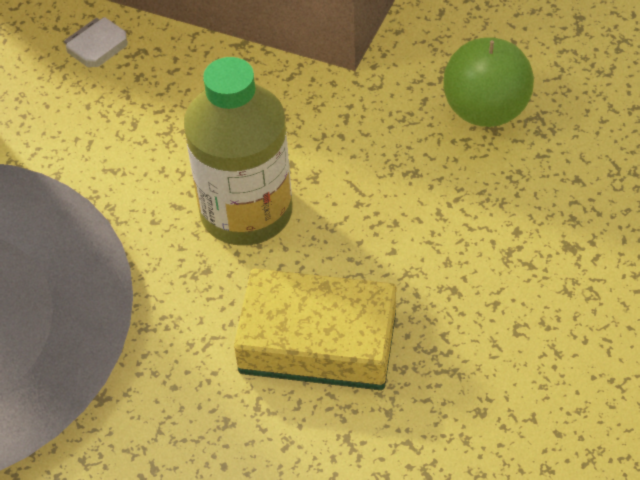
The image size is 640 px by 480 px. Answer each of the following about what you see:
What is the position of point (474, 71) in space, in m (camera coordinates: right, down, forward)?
(0.103, -0.112, 0.899)

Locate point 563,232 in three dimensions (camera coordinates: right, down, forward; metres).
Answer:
(0.159, -0.005, 0.882)

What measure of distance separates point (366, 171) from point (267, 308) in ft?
0.489

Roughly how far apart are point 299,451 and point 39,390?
16.1 cm

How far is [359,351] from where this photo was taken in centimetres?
79.5

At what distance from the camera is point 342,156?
0.927 metres

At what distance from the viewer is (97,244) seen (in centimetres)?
87.4

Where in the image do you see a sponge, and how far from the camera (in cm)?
(316, 329), 80.6 cm

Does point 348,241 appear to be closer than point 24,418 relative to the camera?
No

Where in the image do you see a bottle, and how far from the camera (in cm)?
[239,155], 81.4 cm

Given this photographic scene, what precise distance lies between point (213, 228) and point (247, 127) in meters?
0.097

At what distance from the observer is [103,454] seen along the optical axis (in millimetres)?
797

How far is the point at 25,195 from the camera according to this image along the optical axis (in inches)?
35.49

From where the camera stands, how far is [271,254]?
88.0 cm

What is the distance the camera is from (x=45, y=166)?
0.932 m

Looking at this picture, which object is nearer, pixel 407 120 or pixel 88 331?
pixel 88 331

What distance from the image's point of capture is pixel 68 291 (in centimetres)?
85.9

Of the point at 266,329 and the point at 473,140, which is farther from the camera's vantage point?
the point at 473,140

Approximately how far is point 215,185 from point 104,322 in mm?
109
